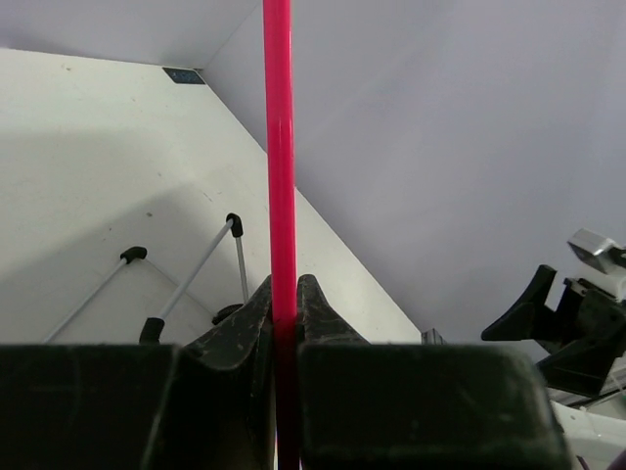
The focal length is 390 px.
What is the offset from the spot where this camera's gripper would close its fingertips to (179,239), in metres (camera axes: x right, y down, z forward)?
(-0.132, -0.016, 0.267)

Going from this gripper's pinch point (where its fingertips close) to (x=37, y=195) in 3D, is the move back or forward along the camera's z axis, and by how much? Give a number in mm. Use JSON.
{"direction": "forward", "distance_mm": 165}

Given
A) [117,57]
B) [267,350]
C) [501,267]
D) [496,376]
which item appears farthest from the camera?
[501,267]

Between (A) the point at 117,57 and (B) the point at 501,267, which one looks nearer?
(A) the point at 117,57

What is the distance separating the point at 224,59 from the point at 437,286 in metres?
0.642

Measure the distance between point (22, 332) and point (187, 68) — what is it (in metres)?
0.609

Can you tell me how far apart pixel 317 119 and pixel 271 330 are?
2.340ft

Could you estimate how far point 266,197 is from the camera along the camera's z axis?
2.109ft

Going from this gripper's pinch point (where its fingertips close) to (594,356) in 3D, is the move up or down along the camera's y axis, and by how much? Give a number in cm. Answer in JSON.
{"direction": "down", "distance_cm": 10.4}

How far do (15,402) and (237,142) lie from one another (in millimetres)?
687

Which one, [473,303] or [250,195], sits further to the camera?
[473,303]

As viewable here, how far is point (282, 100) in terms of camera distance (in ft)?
0.303

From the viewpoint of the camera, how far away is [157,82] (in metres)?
0.590

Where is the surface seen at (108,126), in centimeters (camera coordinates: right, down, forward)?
(-22.6, -12.8, 43.6)

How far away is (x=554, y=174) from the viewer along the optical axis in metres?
0.697

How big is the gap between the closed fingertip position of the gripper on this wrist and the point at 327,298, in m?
0.454

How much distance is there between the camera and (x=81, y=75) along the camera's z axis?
45.3 cm

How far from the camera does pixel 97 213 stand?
0.351 meters

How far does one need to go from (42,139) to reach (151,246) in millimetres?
138

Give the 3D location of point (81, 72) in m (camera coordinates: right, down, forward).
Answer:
(-0.269, -0.199, 0.456)

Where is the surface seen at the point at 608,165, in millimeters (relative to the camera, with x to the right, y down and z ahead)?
(537, -129, 672)

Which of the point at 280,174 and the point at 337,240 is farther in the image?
the point at 337,240

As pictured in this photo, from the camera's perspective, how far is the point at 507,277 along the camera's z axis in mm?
784

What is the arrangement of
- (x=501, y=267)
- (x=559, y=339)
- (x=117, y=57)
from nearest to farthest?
(x=559, y=339) < (x=117, y=57) < (x=501, y=267)

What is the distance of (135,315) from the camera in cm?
31.8

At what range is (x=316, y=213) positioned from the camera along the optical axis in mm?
779

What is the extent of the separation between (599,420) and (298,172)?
0.647 metres
